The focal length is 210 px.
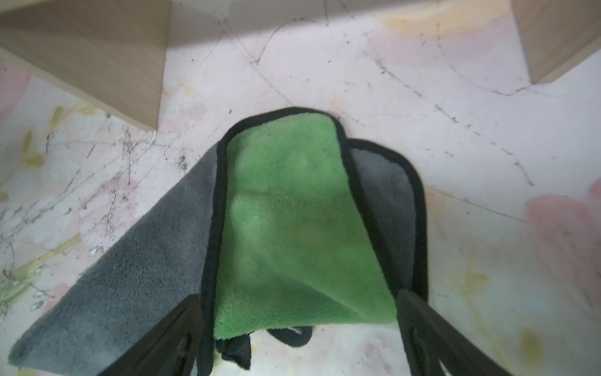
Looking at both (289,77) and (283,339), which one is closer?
(283,339)

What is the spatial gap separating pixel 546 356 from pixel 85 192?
0.384 m

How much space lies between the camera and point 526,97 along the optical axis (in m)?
0.156

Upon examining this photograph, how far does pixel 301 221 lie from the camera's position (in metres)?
0.147

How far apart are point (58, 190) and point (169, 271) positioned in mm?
191

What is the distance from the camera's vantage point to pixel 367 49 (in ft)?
0.617

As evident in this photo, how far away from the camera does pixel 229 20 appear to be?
22.4 cm

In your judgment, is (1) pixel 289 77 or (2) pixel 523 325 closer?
(2) pixel 523 325

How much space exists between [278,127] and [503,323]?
0.649 feet

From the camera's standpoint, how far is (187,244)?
14.3cm

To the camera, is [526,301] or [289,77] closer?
[526,301]

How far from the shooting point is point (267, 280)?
139 mm

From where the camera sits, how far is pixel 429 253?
0.486ft

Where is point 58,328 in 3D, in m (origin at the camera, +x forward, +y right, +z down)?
(0.129, -0.146, 0.082)

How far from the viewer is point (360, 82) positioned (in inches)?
7.20

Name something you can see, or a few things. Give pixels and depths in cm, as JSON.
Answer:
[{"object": "cloth", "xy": [286, 212], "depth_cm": 15.0}]

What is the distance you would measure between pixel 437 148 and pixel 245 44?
19.9 cm

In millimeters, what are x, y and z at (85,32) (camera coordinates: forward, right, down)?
(156, -158, -105)
